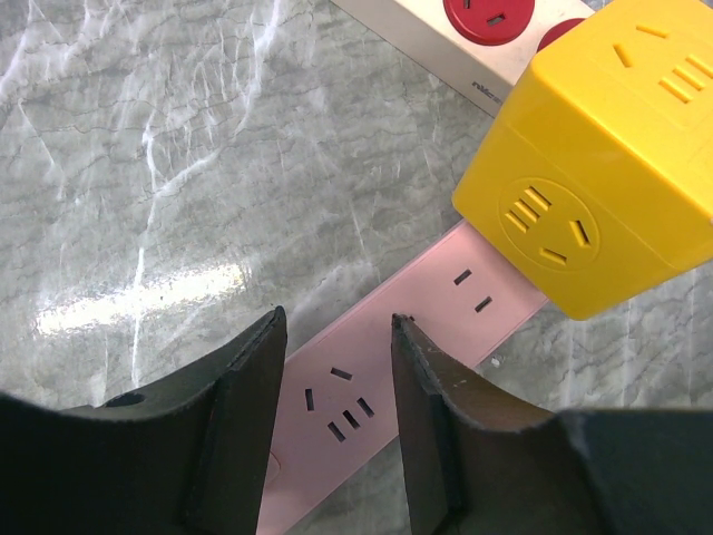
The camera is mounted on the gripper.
With respect to the plug at pixel 602,156, the pink power strip at pixel 368,380 is positioned to the left in the frame.
Best lateral move for the gripper to line up with the cream strip at pixel 490,33: right.
toward the pink power strip at pixel 368,380, the camera-relative depth direction for the plug at pixel 602,156: farther
The plug at pixel 602,156 is the target; the vertical direction the pink power strip at pixel 368,380 needs to travel in the image is up.
Relative to the plug at pixel 602,156, the cream strip at pixel 490,33 in camera depth is farther.
